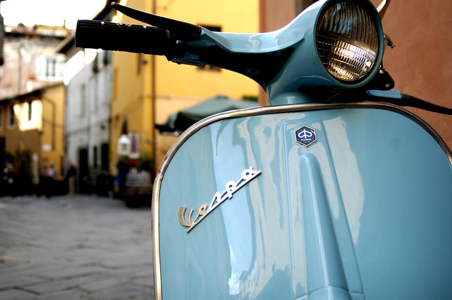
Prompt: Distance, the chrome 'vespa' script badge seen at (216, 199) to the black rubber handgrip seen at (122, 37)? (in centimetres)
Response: 25

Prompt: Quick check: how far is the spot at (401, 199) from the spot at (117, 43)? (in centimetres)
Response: 44

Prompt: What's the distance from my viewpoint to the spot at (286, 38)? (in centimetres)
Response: 95

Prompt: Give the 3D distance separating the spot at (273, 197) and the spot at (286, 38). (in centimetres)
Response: 22

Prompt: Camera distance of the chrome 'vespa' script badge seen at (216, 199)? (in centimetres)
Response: 93

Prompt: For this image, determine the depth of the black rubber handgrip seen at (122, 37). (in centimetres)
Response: 94

